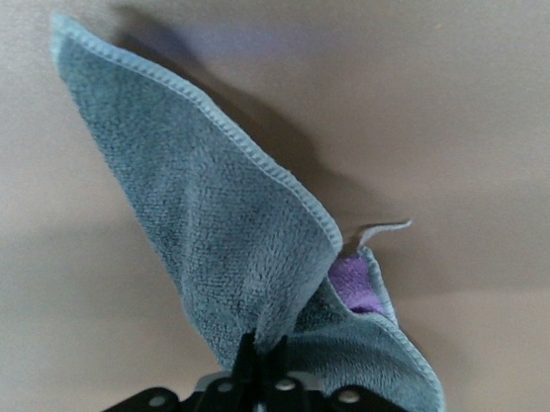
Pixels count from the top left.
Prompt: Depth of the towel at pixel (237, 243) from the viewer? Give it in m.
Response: approximately 0.153 m

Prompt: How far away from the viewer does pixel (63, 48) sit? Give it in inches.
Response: approximately 5.4 in

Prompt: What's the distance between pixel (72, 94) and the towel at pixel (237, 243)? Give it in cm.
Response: approximately 8.2 cm

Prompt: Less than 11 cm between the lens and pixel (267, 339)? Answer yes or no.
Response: no

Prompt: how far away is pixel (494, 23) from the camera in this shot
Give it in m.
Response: approximately 0.114 m

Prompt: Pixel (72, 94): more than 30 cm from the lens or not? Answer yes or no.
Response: no

